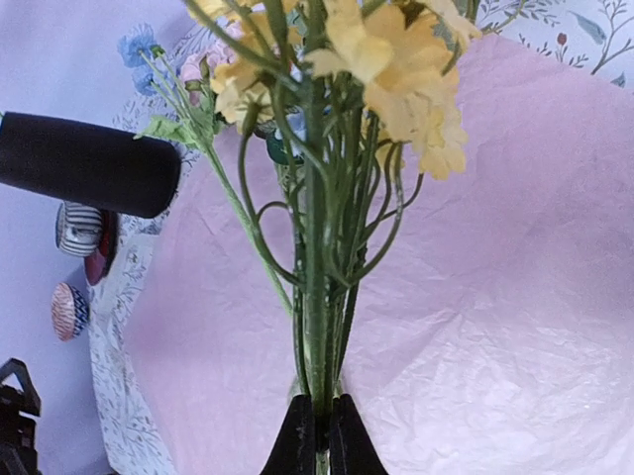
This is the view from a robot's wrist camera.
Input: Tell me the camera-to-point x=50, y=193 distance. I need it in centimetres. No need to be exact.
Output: 27 centimeters.
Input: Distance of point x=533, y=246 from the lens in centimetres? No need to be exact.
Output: 15 centimeters.
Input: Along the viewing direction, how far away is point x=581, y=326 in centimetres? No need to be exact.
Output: 13 centimeters.
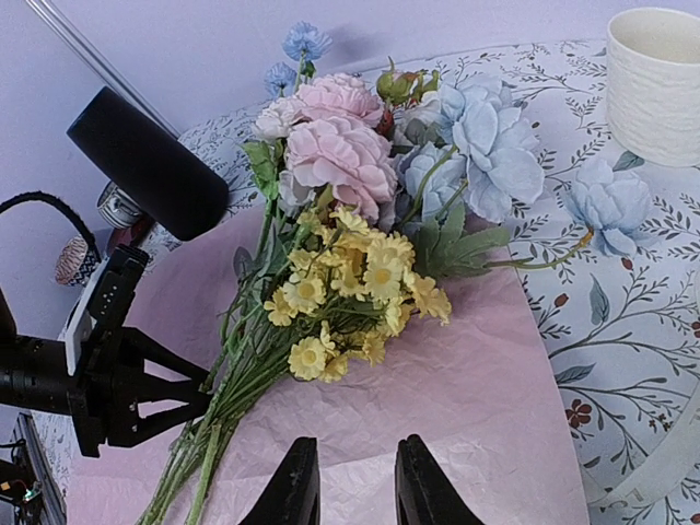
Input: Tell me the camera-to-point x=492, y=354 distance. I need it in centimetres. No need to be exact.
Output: 19 centimeters.
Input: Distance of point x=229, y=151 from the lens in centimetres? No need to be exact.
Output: 55 centimeters.
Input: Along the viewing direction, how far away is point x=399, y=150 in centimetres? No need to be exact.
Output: 25 centimeters.
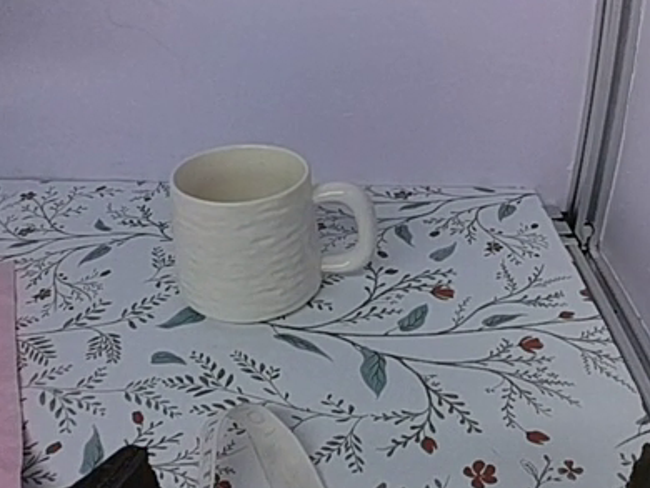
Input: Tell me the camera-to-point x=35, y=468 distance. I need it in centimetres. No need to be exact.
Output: 26 centimeters.
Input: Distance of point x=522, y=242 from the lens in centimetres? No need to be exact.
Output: 43 centimeters.
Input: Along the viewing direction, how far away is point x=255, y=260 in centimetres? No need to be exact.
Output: 33 centimeters.
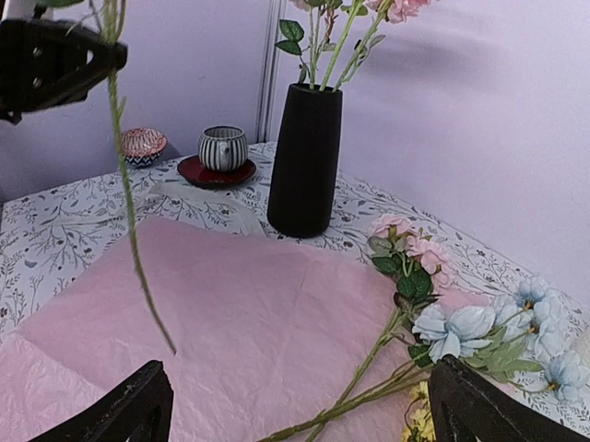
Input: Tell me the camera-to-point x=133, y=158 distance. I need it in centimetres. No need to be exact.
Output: 57 centimeters.
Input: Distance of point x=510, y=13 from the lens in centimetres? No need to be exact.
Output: 36 centimeters.
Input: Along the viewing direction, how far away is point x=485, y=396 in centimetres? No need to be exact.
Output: 6 centimeters.
